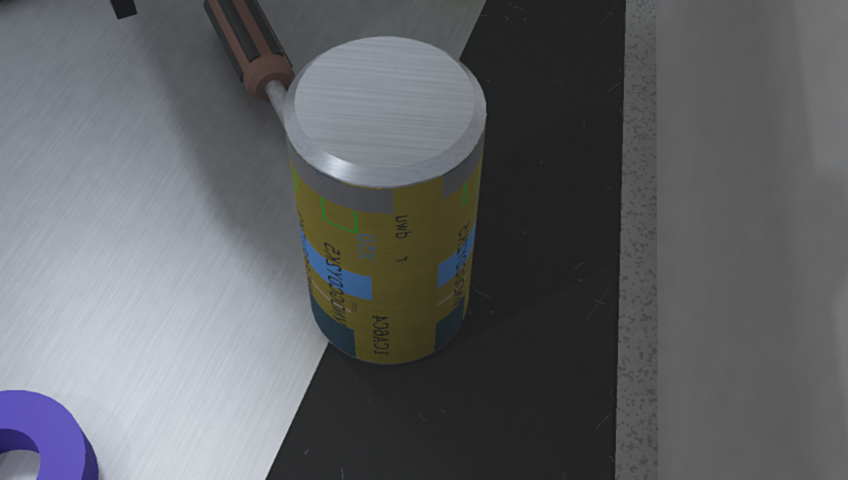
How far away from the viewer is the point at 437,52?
32.6 cm

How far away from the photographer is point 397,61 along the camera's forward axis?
0.323m

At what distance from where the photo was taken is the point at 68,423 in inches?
14.05

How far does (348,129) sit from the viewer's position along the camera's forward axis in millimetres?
305

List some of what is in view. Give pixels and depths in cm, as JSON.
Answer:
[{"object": "screwdriver", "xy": [252, 49], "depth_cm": 46.3}]

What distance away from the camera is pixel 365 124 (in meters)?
0.307

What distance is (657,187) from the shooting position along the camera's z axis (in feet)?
4.987

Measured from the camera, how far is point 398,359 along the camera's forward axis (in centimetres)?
38.7

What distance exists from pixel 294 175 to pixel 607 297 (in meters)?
0.159

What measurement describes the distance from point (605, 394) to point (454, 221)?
0.110 m

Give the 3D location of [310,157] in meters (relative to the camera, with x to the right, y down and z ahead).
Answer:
(-0.035, -0.026, 0.302)

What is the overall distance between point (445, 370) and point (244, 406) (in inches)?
3.19

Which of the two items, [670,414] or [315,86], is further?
[670,414]

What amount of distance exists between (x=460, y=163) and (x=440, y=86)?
29 mm

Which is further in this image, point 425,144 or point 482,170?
point 482,170

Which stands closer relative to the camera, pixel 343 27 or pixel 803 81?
pixel 343 27

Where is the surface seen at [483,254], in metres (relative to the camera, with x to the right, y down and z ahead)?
(0.026, 0.006, 0.427)

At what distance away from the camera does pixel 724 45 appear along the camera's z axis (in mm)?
1163
